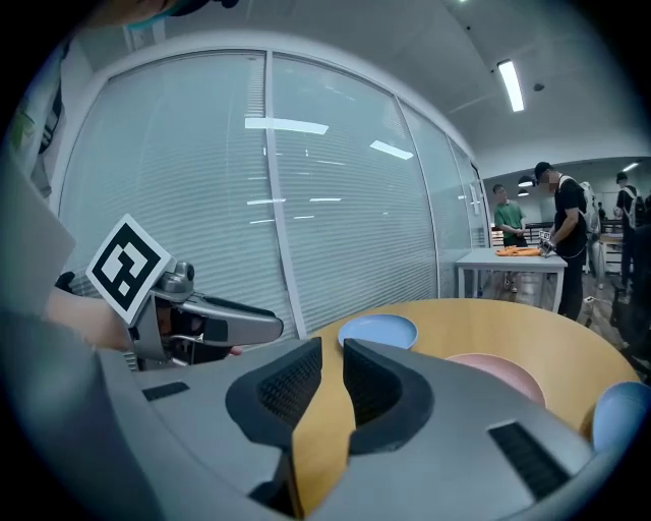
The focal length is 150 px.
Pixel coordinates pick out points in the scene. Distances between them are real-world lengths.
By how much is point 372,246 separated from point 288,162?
1.913ft

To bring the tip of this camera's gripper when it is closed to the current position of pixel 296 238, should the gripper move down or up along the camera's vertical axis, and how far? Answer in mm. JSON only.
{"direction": "up", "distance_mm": 151}

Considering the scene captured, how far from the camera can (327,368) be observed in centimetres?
36.9

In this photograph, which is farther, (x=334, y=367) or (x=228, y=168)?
(x=228, y=168)

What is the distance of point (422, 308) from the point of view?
1.908ft

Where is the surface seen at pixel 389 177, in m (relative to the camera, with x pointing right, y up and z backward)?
(0.384, 0.542, -0.872)

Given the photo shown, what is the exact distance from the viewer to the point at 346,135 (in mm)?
733

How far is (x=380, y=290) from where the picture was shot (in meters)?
0.83

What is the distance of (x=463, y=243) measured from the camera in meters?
1.47

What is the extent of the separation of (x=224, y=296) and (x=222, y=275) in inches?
3.12

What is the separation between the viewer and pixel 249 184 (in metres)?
0.54

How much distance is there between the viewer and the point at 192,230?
0.45 metres

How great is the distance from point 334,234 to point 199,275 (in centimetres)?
57.0

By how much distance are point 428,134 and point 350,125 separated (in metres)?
1.22

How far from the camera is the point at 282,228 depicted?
23.20 inches

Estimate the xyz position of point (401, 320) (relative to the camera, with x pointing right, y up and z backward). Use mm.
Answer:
(262, -207, -507)

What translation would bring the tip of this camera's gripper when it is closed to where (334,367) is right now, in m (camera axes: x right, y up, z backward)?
(0.022, -0.231, -0.261)

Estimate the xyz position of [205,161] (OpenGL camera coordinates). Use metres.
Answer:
(-0.488, 0.403, -0.449)

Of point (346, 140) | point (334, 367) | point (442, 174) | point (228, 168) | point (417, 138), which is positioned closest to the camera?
point (334, 367)

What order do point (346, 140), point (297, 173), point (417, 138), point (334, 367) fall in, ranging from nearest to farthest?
point (334, 367), point (297, 173), point (346, 140), point (417, 138)

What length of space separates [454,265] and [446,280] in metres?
0.26

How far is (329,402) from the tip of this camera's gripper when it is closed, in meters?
0.29

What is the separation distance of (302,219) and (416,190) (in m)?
0.93

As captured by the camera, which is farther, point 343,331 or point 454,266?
point 454,266

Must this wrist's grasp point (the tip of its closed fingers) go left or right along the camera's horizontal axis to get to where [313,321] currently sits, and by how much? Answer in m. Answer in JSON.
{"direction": "left", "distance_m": 0.058}

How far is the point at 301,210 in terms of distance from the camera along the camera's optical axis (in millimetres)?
627

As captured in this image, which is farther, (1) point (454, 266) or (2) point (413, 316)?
(1) point (454, 266)
